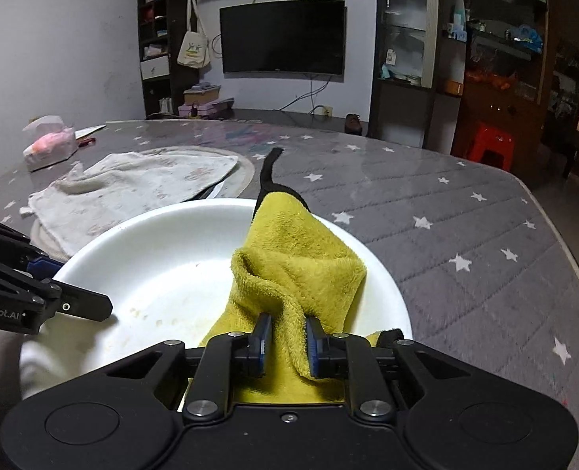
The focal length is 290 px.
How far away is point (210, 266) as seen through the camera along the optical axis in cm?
23.0

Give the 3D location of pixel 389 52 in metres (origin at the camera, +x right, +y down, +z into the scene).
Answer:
(0.626, -1.156, 1.531)

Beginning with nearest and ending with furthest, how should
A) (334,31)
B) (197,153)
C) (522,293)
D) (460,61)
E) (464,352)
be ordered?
1. (464,352)
2. (522,293)
3. (197,153)
4. (460,61)
5. (334,31)

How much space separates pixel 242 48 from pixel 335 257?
2.60 metres

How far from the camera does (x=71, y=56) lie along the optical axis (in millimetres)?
1488

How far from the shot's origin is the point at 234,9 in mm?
1942

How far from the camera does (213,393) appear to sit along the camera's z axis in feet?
0.19

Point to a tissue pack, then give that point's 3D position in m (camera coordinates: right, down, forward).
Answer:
(50,143), at (-0.526, -0.211, 0.469)

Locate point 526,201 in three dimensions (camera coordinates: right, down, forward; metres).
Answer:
(0.388, -0.060, 0.368)

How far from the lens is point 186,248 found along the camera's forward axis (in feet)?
0.76

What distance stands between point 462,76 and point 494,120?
1.357 feet

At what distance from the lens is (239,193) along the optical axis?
0.34m

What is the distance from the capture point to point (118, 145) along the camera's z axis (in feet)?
1.78

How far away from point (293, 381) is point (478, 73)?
8.221ft

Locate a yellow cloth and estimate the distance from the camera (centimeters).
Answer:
[301, 259], 15.2 centimeters

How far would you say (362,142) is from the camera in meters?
0.52

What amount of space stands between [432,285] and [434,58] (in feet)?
5.98

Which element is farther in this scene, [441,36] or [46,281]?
[441,36]

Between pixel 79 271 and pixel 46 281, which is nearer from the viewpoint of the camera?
pixel 46 281
